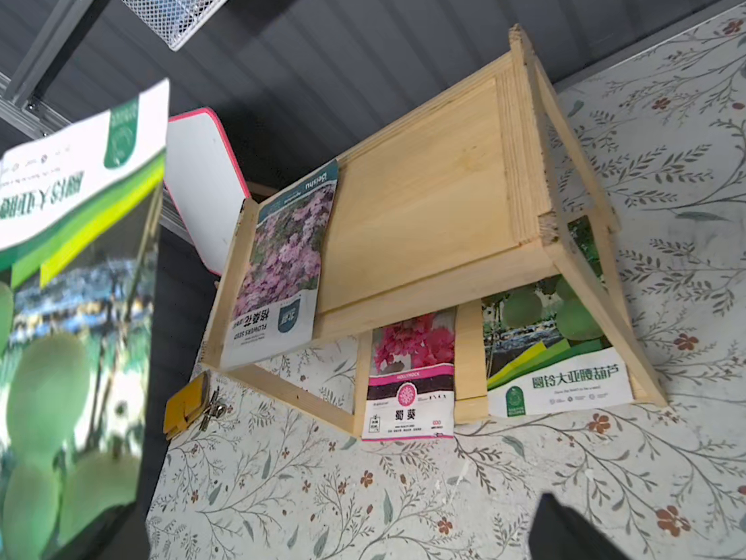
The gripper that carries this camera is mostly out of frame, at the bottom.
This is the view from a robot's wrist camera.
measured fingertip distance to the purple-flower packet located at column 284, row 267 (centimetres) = 31.0
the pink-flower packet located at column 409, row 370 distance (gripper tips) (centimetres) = 42.5
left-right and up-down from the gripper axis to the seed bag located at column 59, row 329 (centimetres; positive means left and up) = 9.6, 0.4
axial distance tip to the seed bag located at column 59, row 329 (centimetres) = 6.5
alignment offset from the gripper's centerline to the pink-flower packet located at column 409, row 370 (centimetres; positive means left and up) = -7.1, -23.2
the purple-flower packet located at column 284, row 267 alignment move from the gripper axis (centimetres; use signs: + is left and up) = 5.4, -8.6
